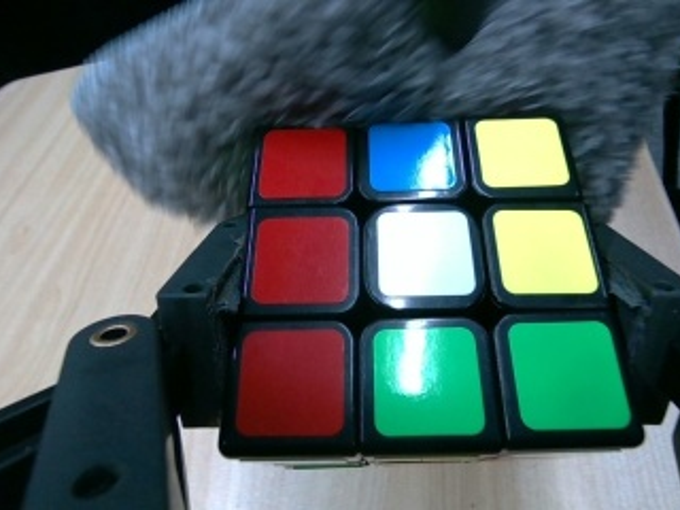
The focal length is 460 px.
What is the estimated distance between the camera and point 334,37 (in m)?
0.098

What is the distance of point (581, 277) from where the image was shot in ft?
0.252

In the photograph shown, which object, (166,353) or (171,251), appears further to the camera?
(171,251)

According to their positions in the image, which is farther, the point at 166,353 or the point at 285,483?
the point at 285,483

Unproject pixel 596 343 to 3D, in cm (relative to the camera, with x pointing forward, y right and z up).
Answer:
(7.1, 4.1, -1.4)

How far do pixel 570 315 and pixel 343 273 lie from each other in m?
0.039

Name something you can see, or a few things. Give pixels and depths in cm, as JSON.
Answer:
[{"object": "grey cloth", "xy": [243, 96], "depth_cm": 10.7}, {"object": "cube", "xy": [423, 281], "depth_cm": 8.0}]

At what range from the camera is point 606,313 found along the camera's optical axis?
0.074 meters

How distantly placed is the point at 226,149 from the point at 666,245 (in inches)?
7.64

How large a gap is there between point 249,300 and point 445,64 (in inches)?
2.49

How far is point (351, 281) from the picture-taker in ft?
0.268

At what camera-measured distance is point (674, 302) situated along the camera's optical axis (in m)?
0.069

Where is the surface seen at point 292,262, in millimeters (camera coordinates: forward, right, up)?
(84, -8, -1)

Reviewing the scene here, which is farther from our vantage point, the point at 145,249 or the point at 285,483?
the point at 145,249

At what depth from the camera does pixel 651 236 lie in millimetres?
201

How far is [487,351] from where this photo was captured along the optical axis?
0.073 m

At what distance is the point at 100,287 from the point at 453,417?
0.916ft

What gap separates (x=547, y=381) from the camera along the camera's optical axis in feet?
0.227
